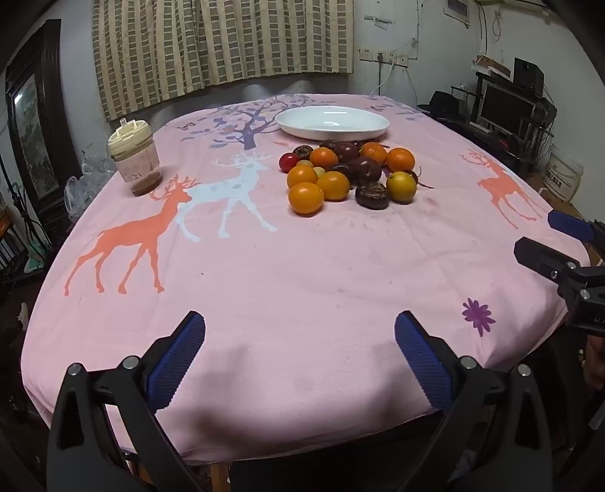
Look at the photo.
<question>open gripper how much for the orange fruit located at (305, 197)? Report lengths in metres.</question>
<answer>0.04</answer>
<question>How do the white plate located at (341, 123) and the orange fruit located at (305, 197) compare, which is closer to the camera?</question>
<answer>orange fruit</answer>
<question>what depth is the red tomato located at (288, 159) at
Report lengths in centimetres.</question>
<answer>32</answer>
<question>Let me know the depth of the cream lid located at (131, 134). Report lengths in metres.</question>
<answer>0.26</answer>
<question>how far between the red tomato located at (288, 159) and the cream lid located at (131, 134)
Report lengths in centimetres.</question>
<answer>26</answer>
